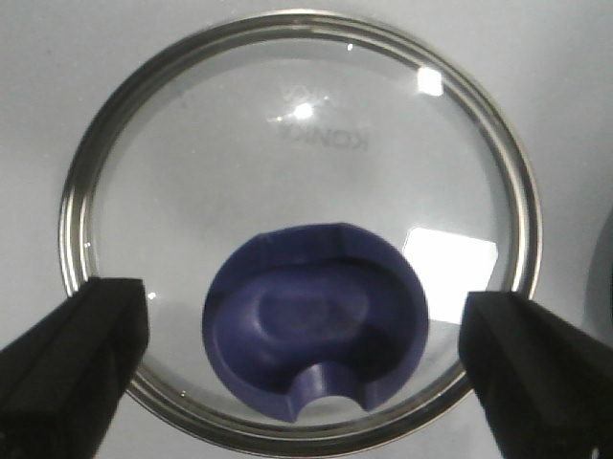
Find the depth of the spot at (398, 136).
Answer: 17.4 cm
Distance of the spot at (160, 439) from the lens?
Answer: 20.0 cm
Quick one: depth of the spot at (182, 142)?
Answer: 17.1 cm
